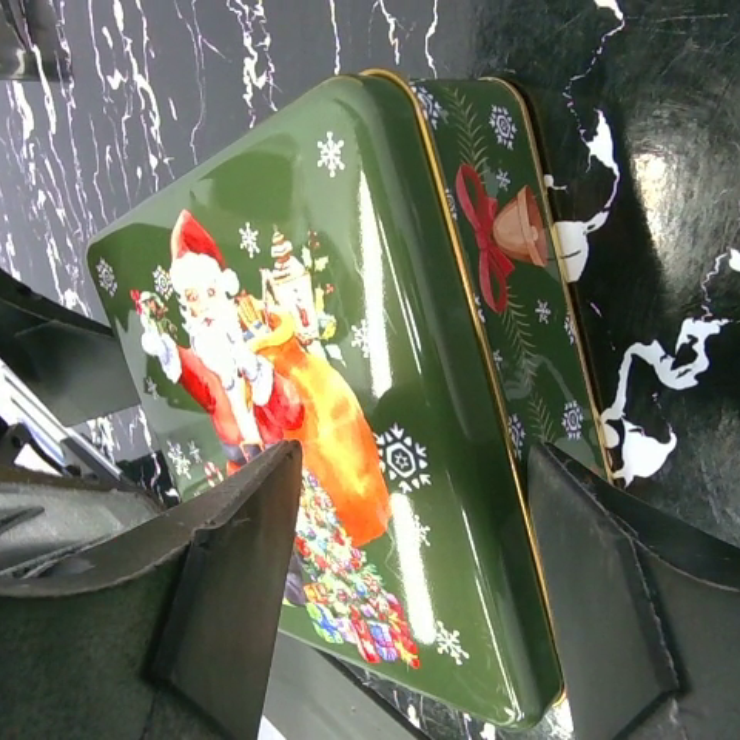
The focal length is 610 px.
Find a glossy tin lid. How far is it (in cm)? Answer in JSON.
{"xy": [284, 296], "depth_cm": 15.4}
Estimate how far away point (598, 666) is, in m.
0.091
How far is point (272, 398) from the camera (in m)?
0.174
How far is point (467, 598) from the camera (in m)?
0.144
